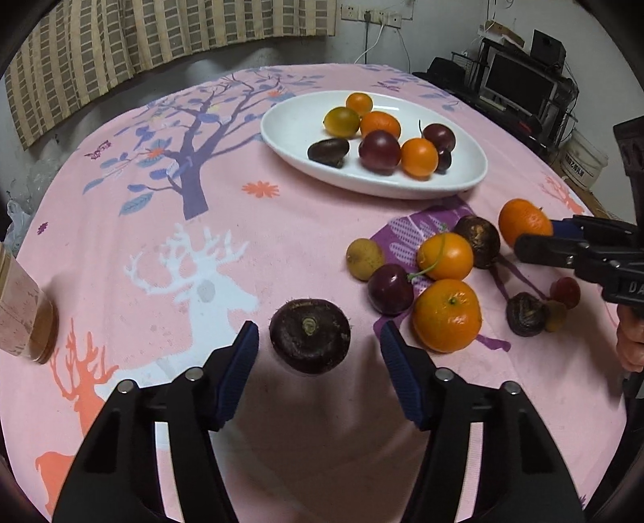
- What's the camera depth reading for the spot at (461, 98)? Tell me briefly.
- Estimated at 81 centimeters.
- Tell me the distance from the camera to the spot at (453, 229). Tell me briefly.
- 18 centimeters, roughly.
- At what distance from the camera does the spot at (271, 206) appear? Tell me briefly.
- Looks like 19 centimeters.
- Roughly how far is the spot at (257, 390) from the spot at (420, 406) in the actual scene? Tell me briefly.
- My estimate is 9 centimeters.
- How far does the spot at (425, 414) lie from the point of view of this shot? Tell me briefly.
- About 6 centimeters.
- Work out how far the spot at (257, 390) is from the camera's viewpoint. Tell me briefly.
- Estimated at 12 centimeters.
